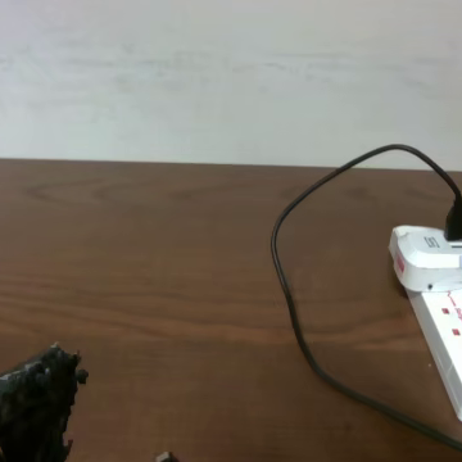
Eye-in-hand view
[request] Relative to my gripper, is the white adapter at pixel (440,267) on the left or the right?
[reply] Right
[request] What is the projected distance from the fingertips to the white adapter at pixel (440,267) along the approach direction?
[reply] ~216 mm
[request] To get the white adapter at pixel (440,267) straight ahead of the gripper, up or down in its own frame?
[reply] Down
